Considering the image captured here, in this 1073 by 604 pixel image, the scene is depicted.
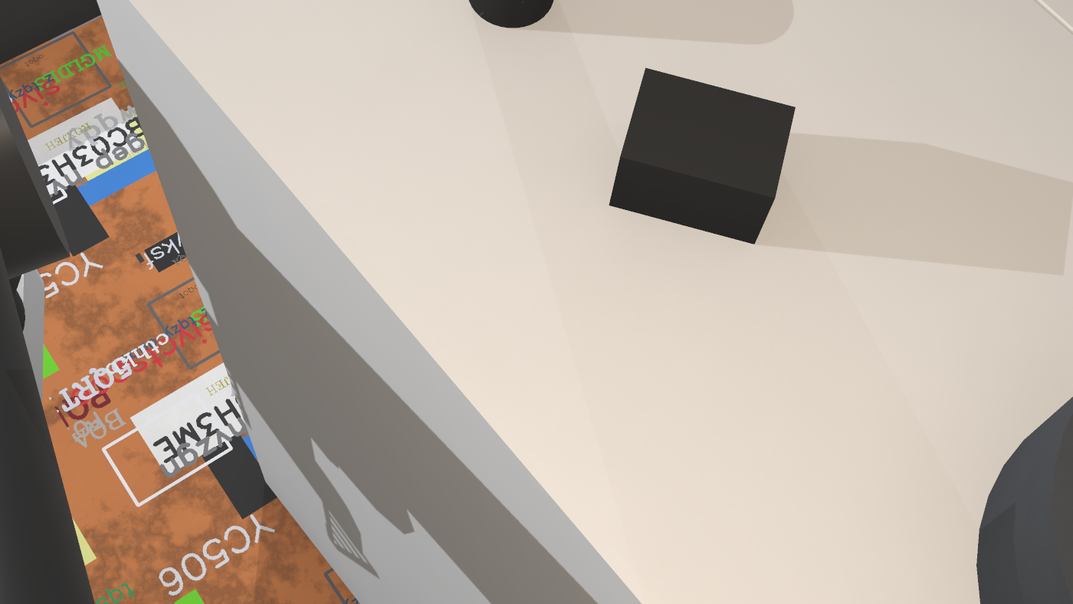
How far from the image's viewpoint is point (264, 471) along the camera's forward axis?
2.841 feet

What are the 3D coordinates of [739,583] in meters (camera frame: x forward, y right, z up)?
(0.350, 0.050, -0.070)

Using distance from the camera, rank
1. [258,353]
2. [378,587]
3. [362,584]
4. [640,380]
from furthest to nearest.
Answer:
[362,584] → [378,587] → [258,353] → [640,380]

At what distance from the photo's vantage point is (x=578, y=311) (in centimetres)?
37.9

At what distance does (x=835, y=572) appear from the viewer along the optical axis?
353mm

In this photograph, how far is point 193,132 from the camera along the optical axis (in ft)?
1.468

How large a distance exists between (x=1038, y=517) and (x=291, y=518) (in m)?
0.635

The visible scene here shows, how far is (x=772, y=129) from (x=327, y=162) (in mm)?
122

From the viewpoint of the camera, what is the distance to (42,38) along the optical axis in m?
1.021

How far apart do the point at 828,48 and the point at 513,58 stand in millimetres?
94

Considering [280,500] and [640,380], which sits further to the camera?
[280,500]

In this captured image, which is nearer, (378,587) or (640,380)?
(640,380)

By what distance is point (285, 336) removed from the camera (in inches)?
20.86

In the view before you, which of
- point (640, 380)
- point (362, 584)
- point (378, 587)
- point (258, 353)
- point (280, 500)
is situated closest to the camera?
point (640, 380)

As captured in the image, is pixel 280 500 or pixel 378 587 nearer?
pixel 378 587

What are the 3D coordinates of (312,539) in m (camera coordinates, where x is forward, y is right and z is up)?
(0.876, -0.139, -0.148)

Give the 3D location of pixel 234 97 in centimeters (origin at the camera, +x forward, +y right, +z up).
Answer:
(40.0, -8.5, 5.8)

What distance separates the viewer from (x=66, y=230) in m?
0.963

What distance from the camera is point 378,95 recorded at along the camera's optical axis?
1.323ft

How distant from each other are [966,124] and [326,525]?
465mm

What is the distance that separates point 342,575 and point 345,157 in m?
0.506

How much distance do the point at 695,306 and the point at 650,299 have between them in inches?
0.49
